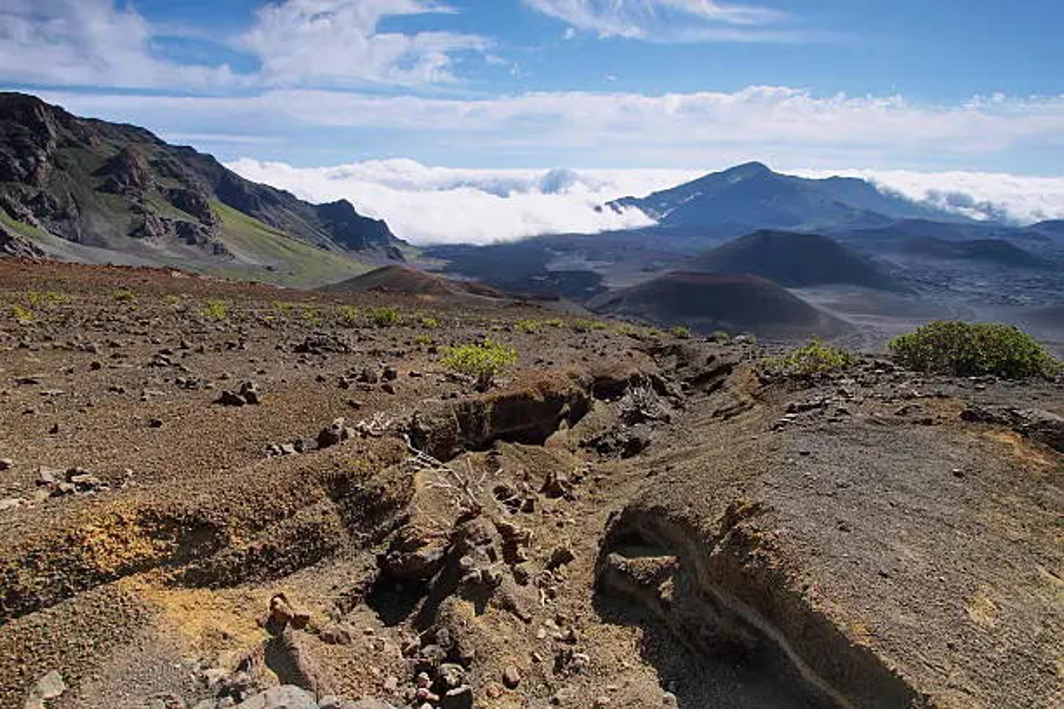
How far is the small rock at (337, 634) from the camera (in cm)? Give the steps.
Endpoints: (319, 633), (352, 635)
True size ≈ 34.2 cm
Apparent size = √((352 - 319)² + (635 - 633)²) = 33 px
Focal length ≈ 700 px
Depth = focal length × true size / apparent size = 700 × 34.2 / 33 = 725.5 cm
